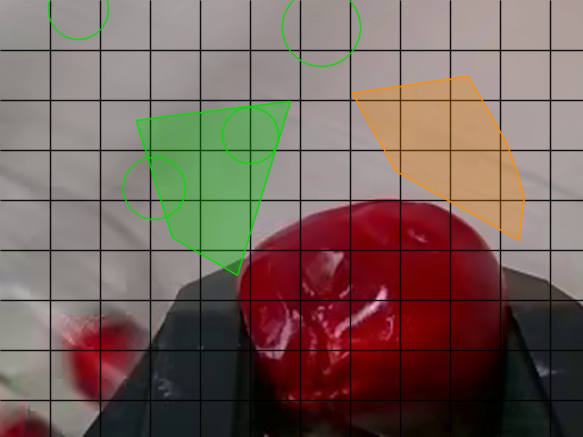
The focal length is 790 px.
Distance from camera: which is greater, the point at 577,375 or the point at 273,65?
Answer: The point at 273,65.
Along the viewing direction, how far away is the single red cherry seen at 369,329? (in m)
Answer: ~0.070 m.
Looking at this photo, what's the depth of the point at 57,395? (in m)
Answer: ~0.276 m.
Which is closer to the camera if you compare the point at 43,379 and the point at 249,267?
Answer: The point at 249,267.
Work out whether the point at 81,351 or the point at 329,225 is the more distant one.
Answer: The point at 81,351.
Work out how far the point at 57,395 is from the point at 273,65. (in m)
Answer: ~0.173 m.
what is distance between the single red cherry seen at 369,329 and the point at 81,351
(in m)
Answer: ~0.232 m.
